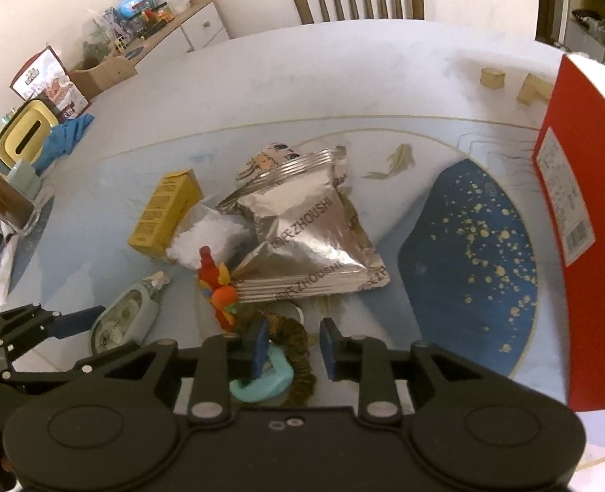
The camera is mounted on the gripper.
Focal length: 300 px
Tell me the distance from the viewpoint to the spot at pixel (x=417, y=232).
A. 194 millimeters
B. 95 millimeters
A
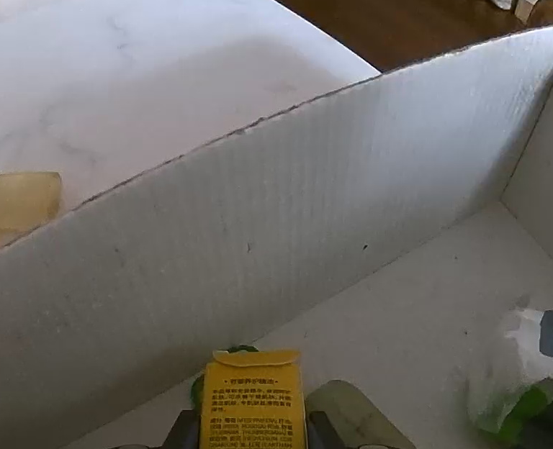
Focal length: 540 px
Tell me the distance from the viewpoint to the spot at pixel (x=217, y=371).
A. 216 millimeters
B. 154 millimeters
B
